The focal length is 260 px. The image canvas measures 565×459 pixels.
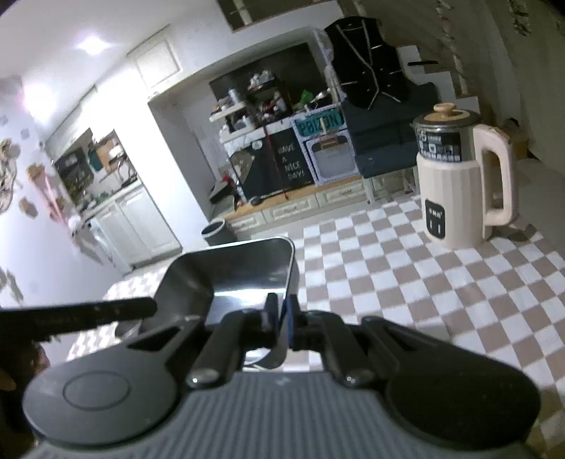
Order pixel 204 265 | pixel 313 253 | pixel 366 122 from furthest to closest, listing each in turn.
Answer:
pixel 366 122
pixel 313 253
pixel 204 265

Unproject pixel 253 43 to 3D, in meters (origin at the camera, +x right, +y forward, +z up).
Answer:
(-0.211, 1.458, 1.367)

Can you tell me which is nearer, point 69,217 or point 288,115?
point 69,217

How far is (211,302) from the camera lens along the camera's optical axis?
9.02 inches

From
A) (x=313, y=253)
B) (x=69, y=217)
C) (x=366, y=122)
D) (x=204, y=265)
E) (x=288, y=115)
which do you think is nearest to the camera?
(x=204, y=265)

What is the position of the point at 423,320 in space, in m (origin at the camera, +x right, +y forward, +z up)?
(0.190, 0.310, -0.109)

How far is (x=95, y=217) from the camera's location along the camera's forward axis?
2423mm

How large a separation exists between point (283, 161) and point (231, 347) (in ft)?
6.811

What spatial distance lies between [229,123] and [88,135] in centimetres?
171.6

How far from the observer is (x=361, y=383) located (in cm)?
5.2

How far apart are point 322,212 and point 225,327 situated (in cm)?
214.7

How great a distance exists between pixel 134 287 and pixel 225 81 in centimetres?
198.2

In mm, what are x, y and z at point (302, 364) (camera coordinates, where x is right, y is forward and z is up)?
(26, 335, -171)

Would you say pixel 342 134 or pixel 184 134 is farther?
pixel 184 134

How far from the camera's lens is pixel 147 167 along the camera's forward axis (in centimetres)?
205.1

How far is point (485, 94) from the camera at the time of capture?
4.898ft

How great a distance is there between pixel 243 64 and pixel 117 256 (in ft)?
8.220

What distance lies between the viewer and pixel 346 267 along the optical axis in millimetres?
464

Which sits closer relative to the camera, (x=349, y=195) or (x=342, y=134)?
(x=342, y=134)

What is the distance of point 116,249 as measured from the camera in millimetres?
2650

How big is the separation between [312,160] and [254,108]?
629 mm

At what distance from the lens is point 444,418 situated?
36mm

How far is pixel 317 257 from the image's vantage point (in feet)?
1.705
